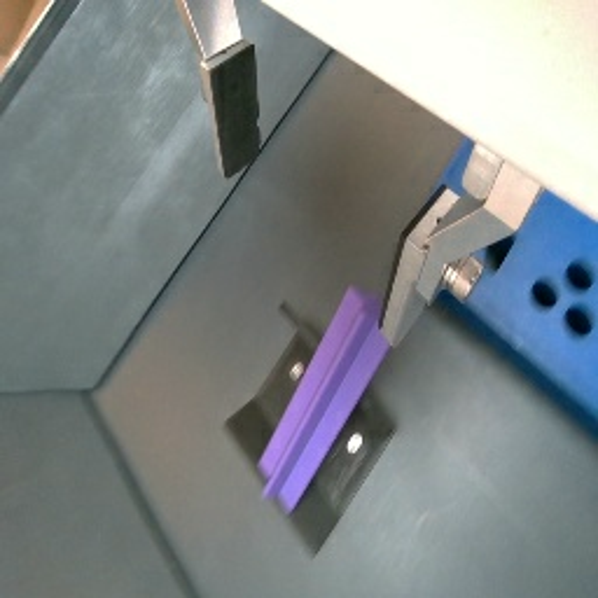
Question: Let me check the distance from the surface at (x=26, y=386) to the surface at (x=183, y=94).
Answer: About 30.6 cm.

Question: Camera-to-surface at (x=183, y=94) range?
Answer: About 39.7 cm.

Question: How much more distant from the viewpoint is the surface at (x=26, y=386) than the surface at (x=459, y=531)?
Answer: About 10.6 cm.

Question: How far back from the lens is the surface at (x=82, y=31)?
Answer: About 36.2 cm.

